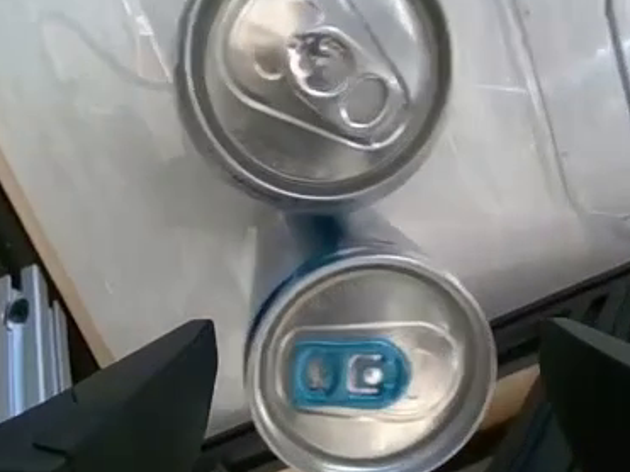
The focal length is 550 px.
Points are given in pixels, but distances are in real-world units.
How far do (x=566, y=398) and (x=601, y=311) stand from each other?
16.3 centimetres

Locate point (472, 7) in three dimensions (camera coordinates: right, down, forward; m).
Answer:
(0.067, -0.096, 0.232)

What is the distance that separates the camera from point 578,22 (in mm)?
236

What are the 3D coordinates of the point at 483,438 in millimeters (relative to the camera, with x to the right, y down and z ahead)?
(81, 98, 260)

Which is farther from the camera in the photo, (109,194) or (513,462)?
(109,194)

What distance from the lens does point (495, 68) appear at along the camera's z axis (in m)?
0.24

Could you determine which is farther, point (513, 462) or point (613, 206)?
point (613, 206)

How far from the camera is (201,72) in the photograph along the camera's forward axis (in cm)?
11.4

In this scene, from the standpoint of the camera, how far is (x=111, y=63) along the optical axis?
0.23 metres

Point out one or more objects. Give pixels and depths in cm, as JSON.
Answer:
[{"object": "blue-tabbed can", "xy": [365, 367], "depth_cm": 12.1}, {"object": "silver-topped can", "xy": [315, 67], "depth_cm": 11.3}]

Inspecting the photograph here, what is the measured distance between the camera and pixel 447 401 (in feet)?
0.41

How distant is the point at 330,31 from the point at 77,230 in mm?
172

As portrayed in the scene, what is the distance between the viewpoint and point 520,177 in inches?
9.81

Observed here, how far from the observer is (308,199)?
12.0 cm

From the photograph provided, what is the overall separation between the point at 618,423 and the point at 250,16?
0.10 m

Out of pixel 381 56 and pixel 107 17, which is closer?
pixel 381 56

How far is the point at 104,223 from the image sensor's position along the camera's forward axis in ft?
0.79

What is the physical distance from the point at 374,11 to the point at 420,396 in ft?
0.28
